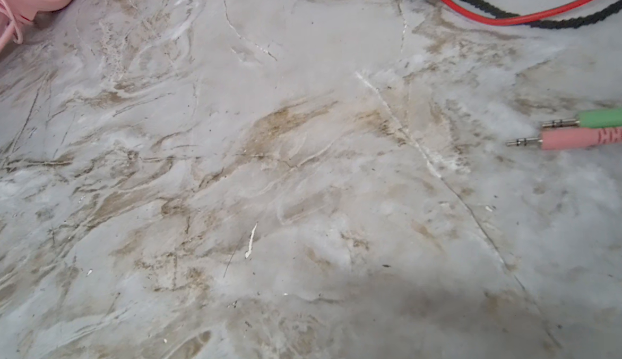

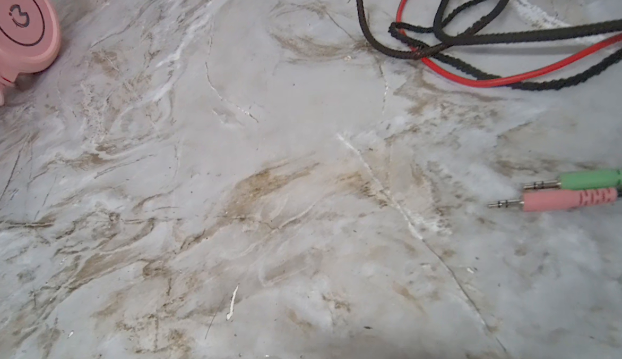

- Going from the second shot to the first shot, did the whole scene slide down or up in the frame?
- up
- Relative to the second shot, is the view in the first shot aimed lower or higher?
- lower
